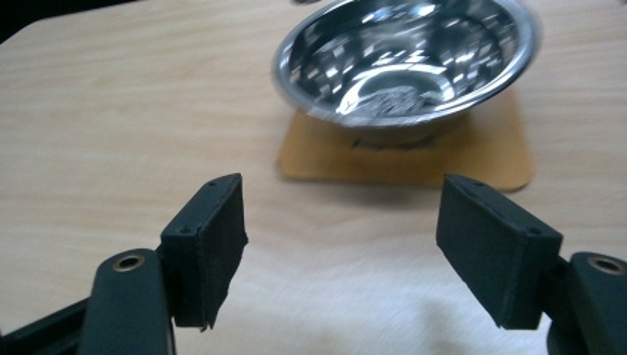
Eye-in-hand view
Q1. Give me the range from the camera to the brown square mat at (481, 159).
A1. 173 millimetres

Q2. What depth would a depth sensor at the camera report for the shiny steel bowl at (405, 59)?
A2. 214 millimetres

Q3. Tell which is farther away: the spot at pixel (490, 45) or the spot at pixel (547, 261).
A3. the spot at pixel (490, 45)

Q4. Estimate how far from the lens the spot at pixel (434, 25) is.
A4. 205 millimetres

